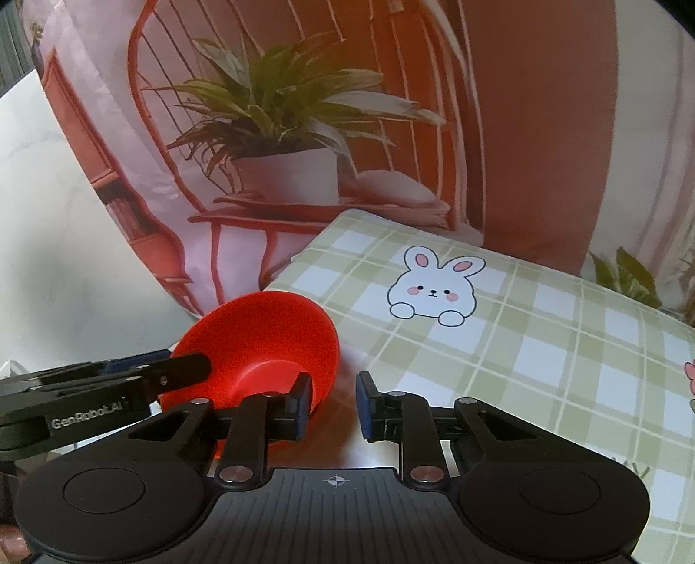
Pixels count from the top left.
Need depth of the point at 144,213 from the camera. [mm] Approximately 569 millimeters
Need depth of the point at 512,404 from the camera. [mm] Approximately 183 millimeters
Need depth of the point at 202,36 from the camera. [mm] Approximately 232 millimeters
